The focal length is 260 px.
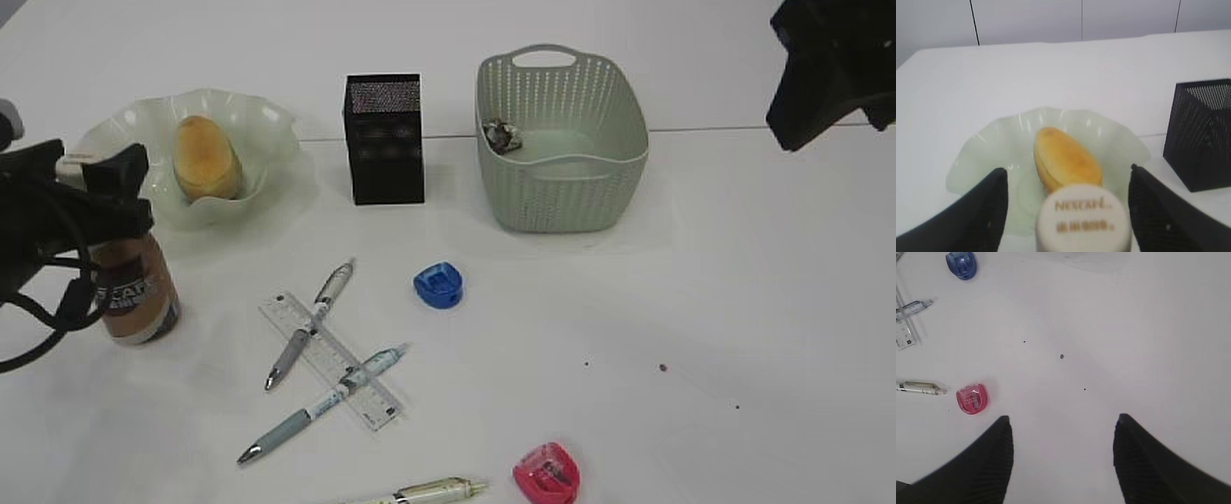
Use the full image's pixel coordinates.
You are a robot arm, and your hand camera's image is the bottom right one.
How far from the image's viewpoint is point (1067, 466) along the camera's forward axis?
373mm

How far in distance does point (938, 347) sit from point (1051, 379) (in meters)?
0.170

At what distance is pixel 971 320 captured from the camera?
37.8cm

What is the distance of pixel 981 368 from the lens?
37.6 centimetres

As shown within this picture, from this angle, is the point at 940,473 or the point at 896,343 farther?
the point at 896,343

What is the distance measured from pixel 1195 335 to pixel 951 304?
0.358 meters

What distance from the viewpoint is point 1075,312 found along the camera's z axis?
1.240 feet

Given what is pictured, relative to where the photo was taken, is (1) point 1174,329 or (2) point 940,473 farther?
(1) point 1174,329

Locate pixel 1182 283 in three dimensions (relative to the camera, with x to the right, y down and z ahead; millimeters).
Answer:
(172, -123, 378)

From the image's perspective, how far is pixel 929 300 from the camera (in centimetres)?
37.7

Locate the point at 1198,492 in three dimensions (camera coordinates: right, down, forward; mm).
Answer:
(33, 30, 63)

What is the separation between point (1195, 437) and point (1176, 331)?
0.155 meters

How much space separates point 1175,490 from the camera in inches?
2.51

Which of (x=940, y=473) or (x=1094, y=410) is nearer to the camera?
(x=940, y=473)

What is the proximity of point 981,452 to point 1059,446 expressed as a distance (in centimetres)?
30.1

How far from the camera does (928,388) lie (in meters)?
0.366

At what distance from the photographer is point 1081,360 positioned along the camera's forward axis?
1.235 feet
